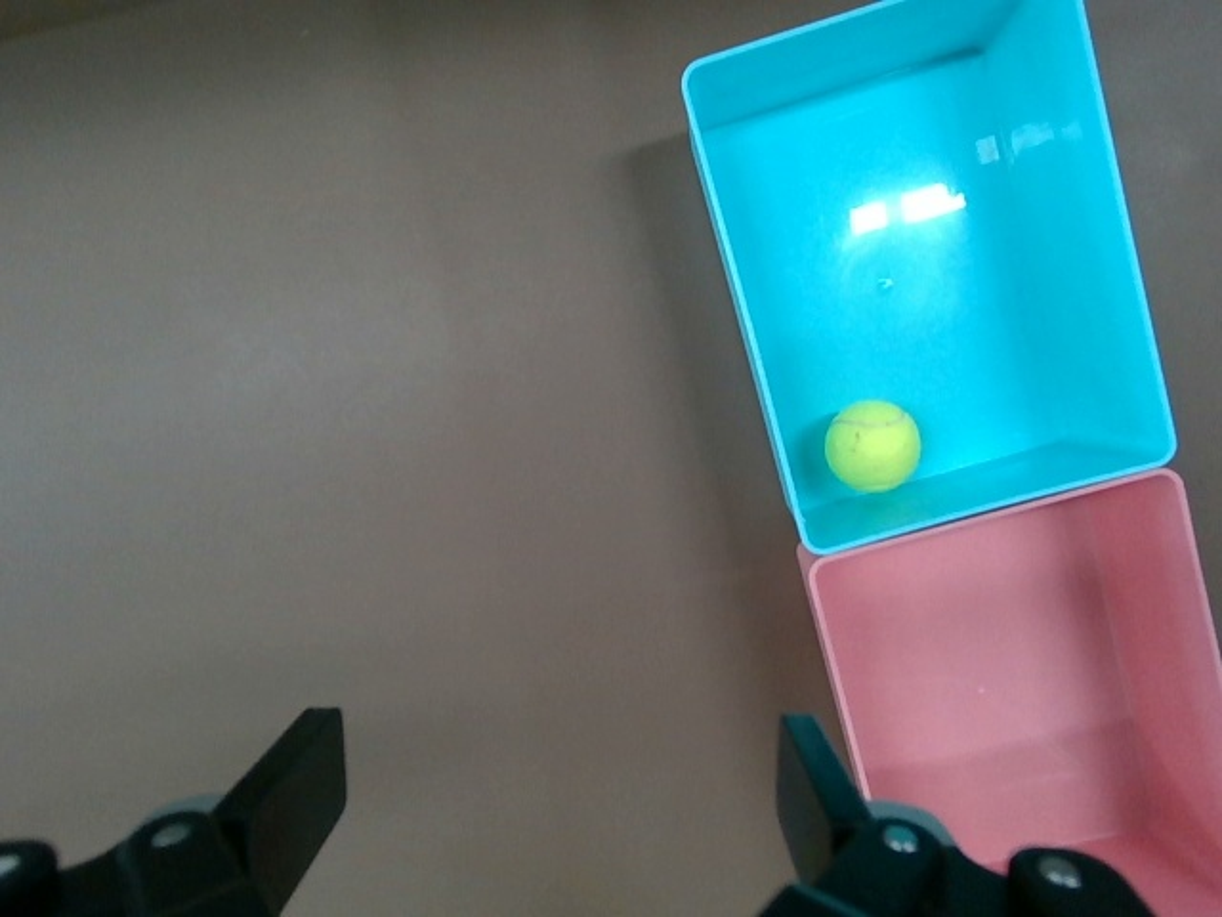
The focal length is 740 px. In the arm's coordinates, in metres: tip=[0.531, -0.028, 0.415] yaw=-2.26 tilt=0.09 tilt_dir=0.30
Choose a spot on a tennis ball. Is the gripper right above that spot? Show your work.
Tennis ball: pixel (871, 447)
Going straight down, the gripper lands at: (636, 501)
Error right in the picture ≈ 0.166 m
Error up in the picture ≈ 0.042 m
Picture right, in the arm's axes = (cos(yaw), sin(yaw)) = (cos(-2.26), sin(-2.26)) = (-0.636, -0.772)
Picture up, in the arm's axes = (-sin(yaw), cos(yaw)) = (0.772, -0.636)
Move = error right × picture right + error up × picture up = 0.166 × (-0.636, -0.772) + 0.042 × (0.772, -0.636) = (-0.073, -0.155) m
New position = tip + move = (0.531, -0.028) + (-0.073, -0.155) = (0.458, -0.183) m
Length of the move = √((-0.073)² + (-0.155)²) = 0.171 m
Lined up (within 0.02 m)? 0.171 ≥ 0.02, so no
